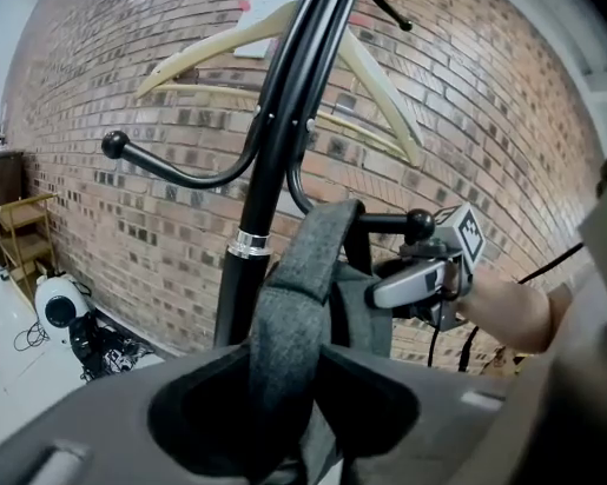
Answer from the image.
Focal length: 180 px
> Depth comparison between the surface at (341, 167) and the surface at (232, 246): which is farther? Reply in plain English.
The surface at (341, 167) is further away.
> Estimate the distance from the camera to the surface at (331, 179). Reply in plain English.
46.2 cm from the camera.
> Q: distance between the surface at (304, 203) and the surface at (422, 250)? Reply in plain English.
Around 16.8 cm.
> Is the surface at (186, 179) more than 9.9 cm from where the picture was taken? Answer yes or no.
Yes.
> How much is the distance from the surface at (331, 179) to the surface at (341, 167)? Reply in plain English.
3.9 cm
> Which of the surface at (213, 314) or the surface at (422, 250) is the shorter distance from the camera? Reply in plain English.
The surface at (422, 250) is in front.
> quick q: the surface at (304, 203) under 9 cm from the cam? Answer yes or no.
No.
